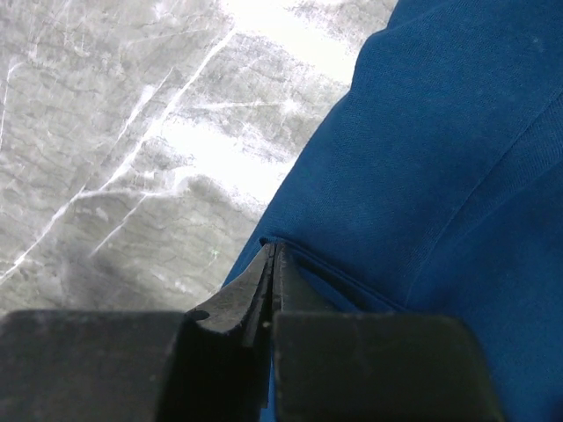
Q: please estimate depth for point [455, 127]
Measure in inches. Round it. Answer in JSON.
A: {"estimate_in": 5}
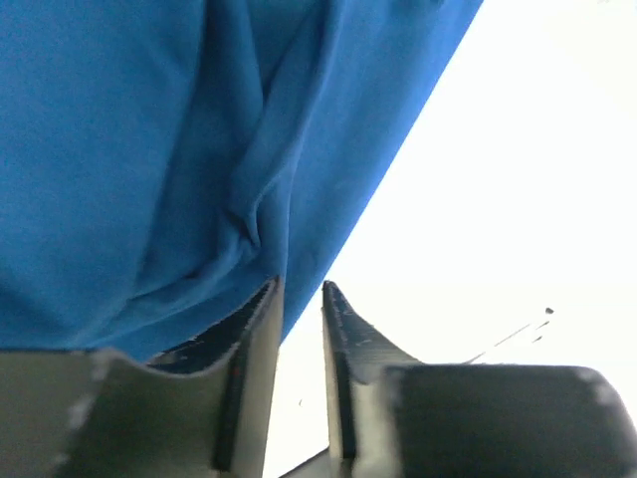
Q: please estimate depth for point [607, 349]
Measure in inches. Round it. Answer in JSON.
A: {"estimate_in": 21}
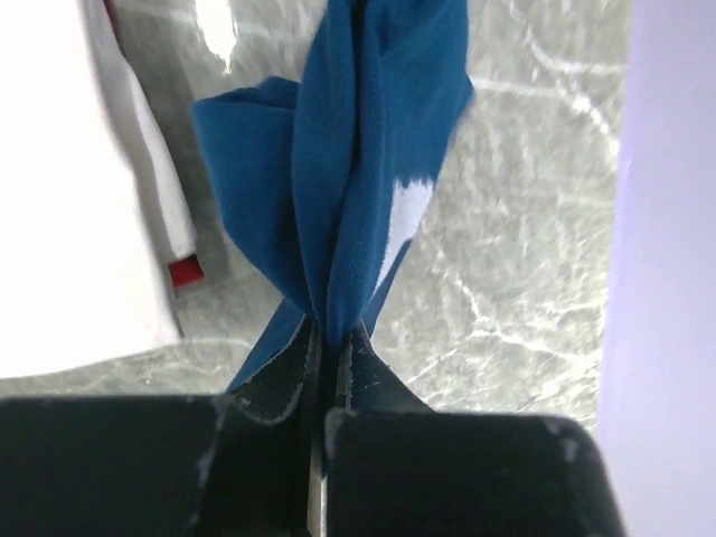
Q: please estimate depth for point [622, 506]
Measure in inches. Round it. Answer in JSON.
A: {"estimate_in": 22}
